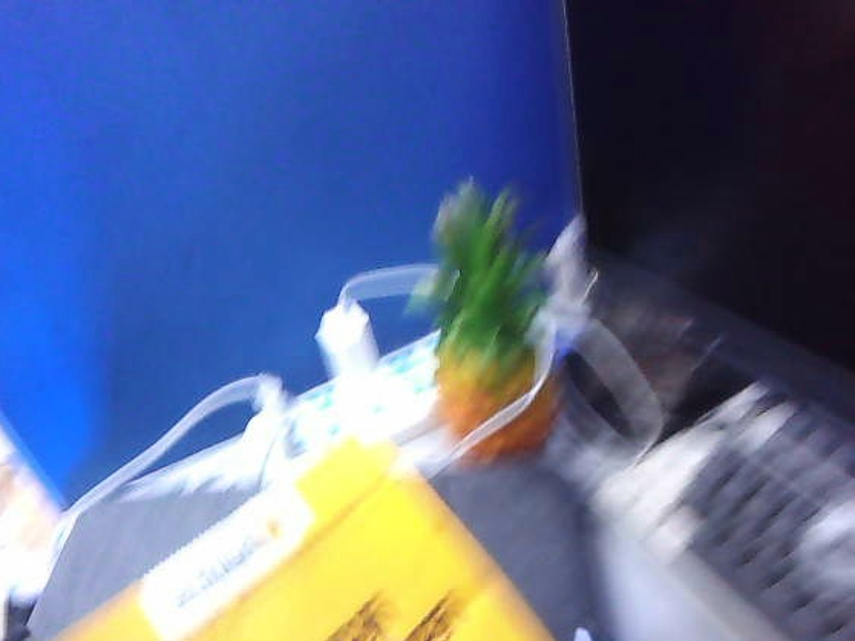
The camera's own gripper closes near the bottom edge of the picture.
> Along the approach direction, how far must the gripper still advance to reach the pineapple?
39.6 cm
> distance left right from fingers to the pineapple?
8.1 cm right
